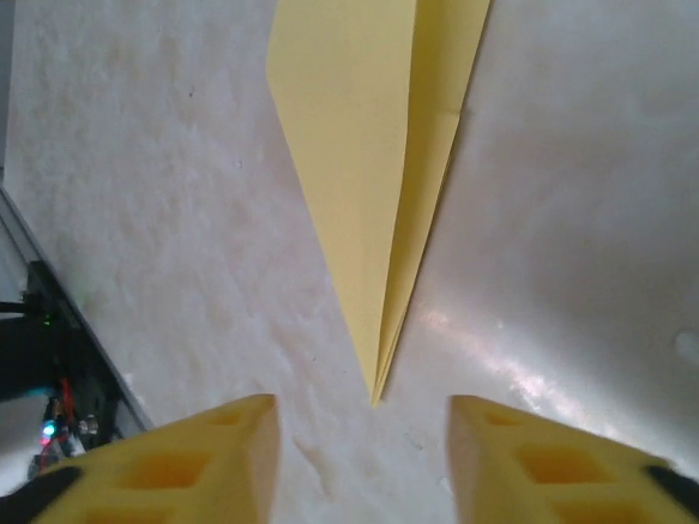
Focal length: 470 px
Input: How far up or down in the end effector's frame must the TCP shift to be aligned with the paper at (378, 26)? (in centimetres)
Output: up: 6.9 centimetres
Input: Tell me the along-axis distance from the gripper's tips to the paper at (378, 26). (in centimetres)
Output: 10.2 centimetres
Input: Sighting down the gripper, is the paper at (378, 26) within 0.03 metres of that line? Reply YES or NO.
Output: NO
